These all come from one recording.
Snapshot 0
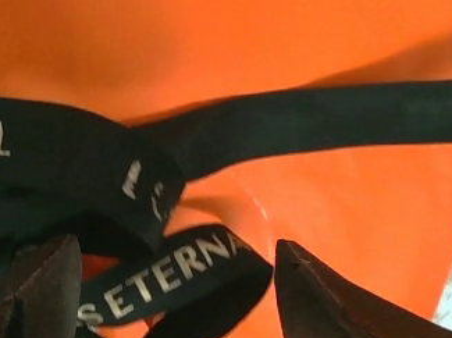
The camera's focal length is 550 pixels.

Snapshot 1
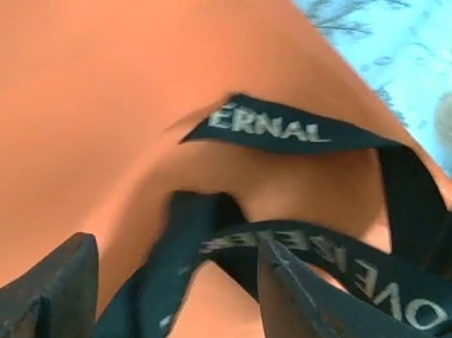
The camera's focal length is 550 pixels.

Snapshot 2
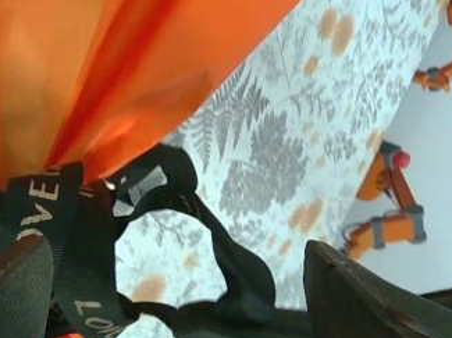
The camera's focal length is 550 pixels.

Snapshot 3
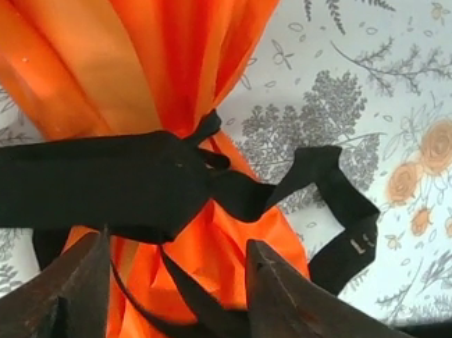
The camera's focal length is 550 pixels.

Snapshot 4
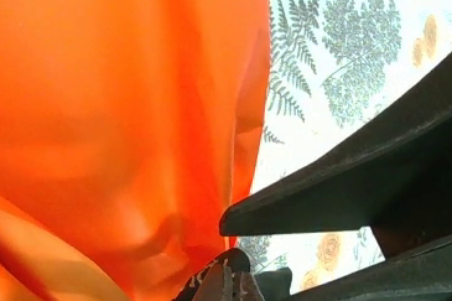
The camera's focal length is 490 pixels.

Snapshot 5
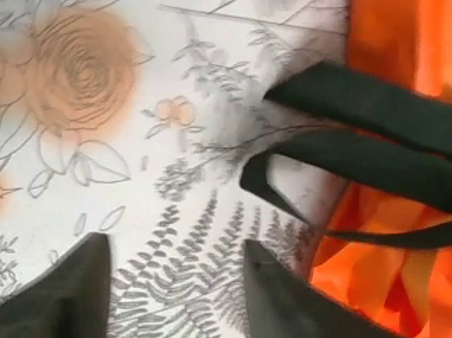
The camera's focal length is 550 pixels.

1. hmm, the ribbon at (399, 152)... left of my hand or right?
right
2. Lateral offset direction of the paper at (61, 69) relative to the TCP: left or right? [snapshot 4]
left
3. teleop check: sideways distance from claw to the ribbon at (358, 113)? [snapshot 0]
right by 6.5 cm
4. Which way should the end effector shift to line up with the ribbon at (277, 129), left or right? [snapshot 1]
right
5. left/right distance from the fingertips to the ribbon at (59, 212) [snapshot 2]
left by 4.0 cm
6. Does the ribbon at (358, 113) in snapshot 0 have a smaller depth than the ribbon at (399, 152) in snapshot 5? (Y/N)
Y
